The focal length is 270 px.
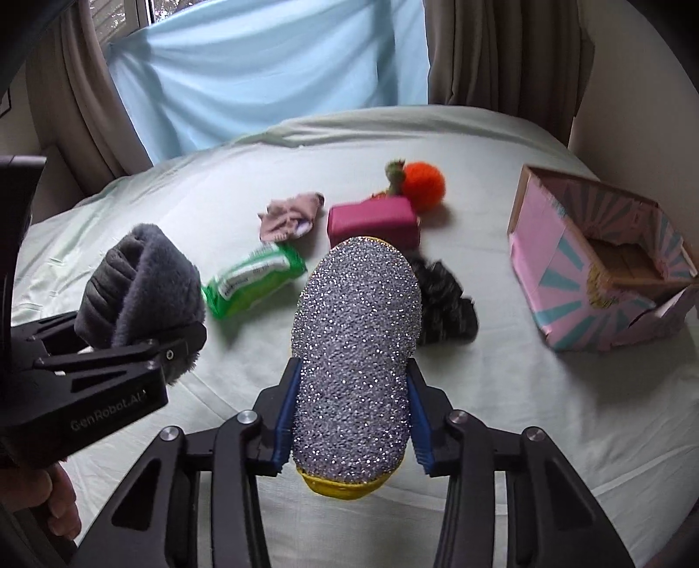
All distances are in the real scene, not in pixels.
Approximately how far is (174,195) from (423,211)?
534mm

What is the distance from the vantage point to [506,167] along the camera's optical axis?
0.390m

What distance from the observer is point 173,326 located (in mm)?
127

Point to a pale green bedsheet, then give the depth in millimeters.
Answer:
(545,414), 156 millimeters

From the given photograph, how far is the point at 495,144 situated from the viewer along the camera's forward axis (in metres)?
0.450

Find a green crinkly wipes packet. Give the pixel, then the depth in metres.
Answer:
(254,279), 0.238 metres

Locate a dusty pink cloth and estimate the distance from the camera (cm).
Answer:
[288, 216], 30.6 cm

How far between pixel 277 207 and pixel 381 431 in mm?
305

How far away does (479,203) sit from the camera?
32.8cm

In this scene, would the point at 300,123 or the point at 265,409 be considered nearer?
the point at 265,409

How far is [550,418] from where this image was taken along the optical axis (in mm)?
153

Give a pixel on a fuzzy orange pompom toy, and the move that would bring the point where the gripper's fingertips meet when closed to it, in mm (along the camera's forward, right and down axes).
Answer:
(422, 181), offset (162, 86, -175)

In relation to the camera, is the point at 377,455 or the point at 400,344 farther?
the point at 400,344

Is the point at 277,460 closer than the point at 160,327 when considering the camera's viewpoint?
Yes

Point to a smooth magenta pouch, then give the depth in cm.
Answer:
(371, 223), 26.7 cm

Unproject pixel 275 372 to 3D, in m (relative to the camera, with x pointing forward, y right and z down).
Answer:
(0.214, -0.062, 0.063)

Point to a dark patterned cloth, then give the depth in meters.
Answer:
(443, 301), 0.200 meters

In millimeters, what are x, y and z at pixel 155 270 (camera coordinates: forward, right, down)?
(114, -101, -14)

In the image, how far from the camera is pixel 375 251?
123 mm

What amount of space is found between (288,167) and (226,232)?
0.632 feet

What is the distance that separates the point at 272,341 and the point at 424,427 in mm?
185

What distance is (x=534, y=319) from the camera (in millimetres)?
213

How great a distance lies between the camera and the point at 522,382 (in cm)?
17.9
